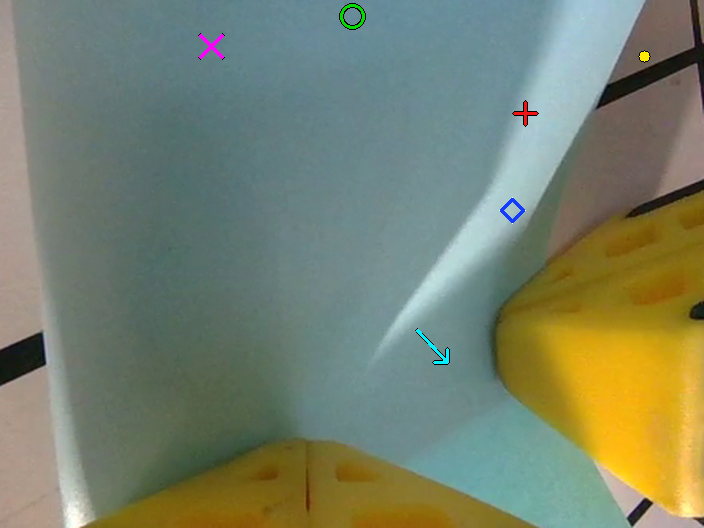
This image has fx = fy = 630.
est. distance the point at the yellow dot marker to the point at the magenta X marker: 11.2 cm
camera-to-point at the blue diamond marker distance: 12.2 cm
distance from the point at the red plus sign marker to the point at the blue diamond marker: 1.9 cm
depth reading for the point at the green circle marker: 9.4 cm
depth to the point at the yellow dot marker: 14.9 cm
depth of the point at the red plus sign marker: 12.3 cm
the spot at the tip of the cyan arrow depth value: 11.3 cm
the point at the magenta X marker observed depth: 7.9 cm
